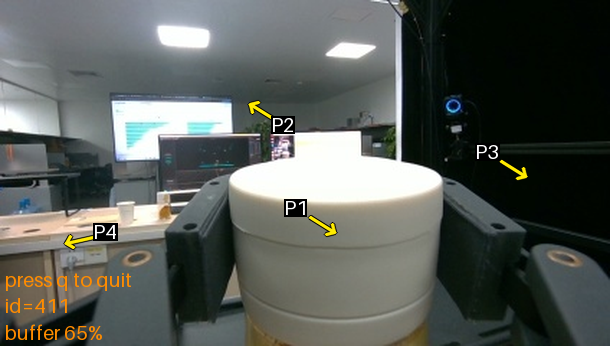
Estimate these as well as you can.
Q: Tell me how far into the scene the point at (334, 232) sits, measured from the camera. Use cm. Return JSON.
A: {"answer_cm": 6.1}
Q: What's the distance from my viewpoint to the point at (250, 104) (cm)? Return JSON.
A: {"answer_cm": 592.1}
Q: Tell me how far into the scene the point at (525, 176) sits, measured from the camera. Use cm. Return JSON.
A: {"answer_cm": 99.0}
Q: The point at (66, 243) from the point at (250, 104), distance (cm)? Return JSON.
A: {"answer_cm": 500.4}
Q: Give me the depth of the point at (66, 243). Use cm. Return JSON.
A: {"answer_cm": 117.4}
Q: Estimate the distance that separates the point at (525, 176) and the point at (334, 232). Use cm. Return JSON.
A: {"answer_cm": 116.3}
